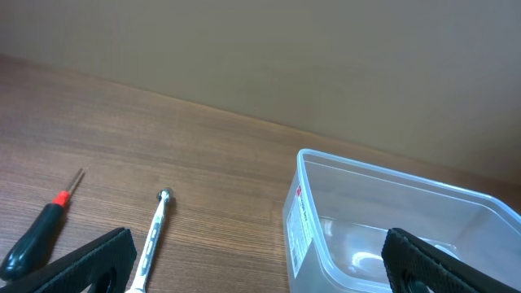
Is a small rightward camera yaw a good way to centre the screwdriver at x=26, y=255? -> no
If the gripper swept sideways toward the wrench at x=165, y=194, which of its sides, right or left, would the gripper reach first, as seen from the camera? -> right
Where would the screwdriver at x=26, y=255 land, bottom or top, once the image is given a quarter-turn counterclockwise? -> bottom
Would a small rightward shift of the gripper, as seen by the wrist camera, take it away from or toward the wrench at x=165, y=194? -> away from
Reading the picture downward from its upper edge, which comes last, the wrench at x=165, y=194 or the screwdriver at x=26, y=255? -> the screwdriver
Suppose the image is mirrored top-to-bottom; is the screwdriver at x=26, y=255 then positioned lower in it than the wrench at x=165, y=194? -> no
